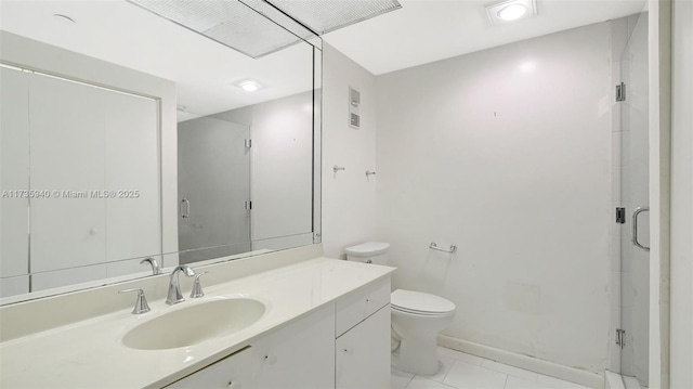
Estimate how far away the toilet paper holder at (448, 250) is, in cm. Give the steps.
Opposite edges: (428, 246), (456, 250)
Actual size ≈ 22.5 cm
Apparent size = √((456 - 428)² + (250 - 246)²) = 28 px
Focal length ≈ 300 px
Distance from the camera = focal length × actual size / apparent size = 300 × 22.5 / 28 = 241.1 cm
